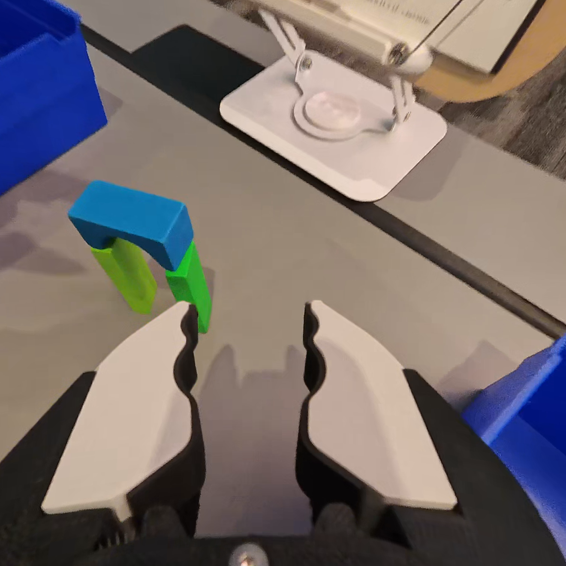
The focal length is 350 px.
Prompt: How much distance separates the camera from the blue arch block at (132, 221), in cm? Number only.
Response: 18.9

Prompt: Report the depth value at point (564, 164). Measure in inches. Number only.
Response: 59.1

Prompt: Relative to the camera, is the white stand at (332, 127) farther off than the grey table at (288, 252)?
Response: yes

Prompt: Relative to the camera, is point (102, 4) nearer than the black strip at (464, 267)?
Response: no

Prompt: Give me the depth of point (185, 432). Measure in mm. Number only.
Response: 70

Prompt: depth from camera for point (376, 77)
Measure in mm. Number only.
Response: 1056

